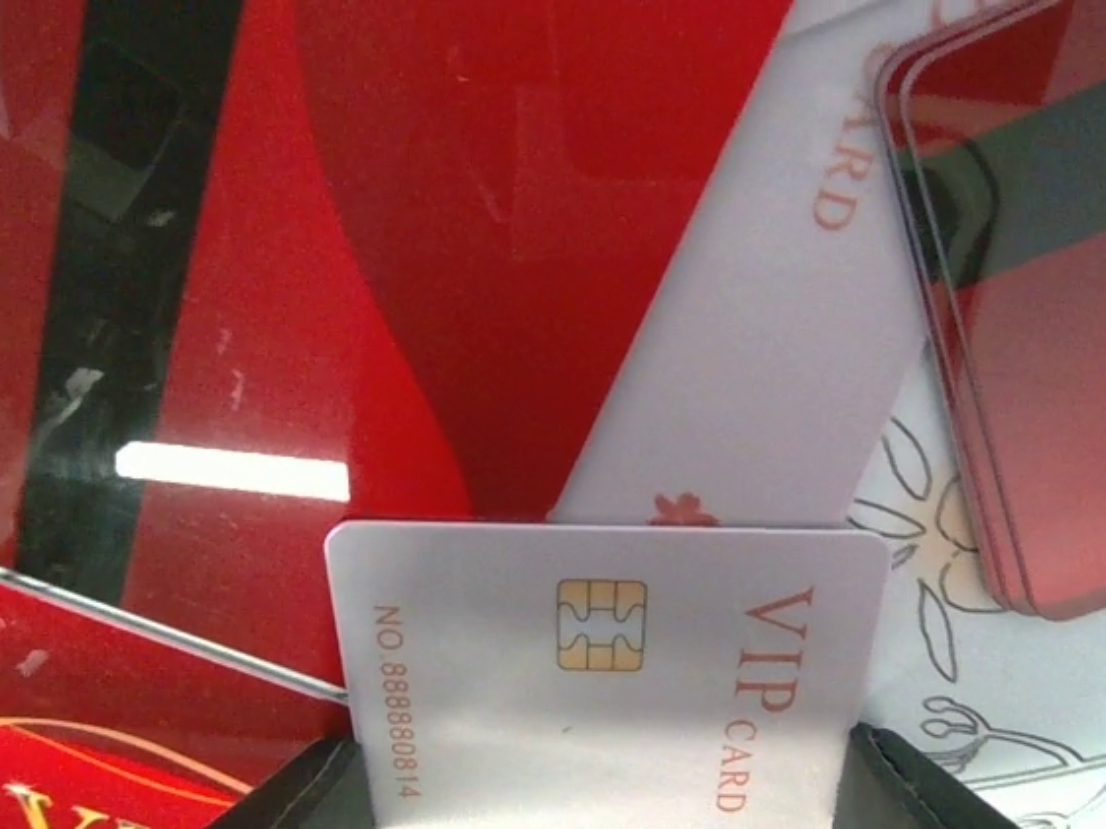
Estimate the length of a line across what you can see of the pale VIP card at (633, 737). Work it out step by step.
True span ≈ 5.4 cm
Opposite edges: (357, 732), (845, 741)
Span in pixels = √((845 − 357)² + (741 − 732)²) = 488 px
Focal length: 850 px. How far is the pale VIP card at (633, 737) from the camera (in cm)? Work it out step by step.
Depth = focal length × true span ÷ span in pixels = 850 × 5.4 ÷ 488 = 9.4 cm
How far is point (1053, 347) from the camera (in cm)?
7.2
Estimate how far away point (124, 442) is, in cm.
7.9
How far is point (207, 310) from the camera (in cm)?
7.3
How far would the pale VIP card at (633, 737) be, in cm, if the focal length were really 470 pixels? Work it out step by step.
Depth = focal length × true span ÷ span in pixels = 470 × 5.4 ÷ 488 = 5.2 cm
